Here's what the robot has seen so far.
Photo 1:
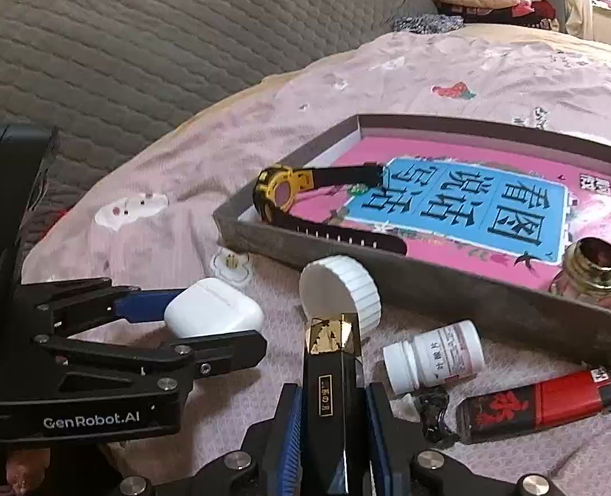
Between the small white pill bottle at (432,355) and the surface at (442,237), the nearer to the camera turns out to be the small white pill bottle at (432,355).
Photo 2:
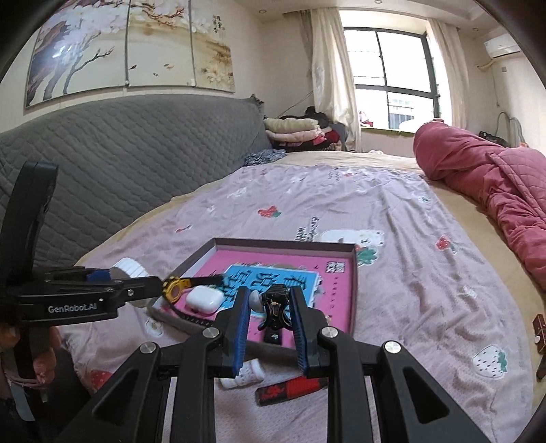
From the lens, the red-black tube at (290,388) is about 17.7 cm away.
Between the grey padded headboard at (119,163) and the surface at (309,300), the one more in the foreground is the surface at (309,300).
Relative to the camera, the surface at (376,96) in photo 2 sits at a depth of 247.5 cm.
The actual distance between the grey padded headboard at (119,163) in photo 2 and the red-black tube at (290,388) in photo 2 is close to 89.4 cm.
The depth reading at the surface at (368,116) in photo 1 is 38.0 cm.
